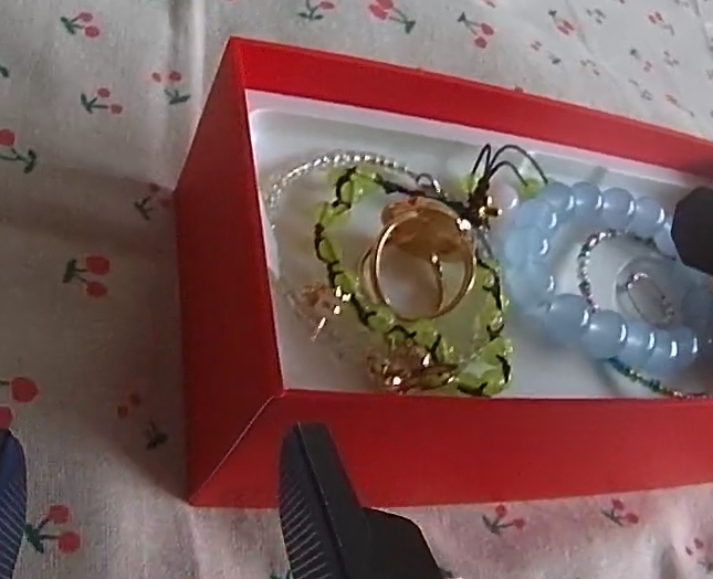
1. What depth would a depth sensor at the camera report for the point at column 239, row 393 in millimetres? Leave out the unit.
153
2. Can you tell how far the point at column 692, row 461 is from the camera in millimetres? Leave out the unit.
217
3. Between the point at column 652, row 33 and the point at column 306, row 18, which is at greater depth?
point at column 652, row 33
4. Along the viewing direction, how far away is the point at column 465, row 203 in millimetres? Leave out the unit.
211
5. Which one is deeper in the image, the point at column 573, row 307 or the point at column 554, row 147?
point at column 554, row 147
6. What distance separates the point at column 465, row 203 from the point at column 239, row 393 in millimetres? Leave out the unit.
87
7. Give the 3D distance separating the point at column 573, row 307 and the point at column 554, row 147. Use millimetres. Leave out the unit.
57
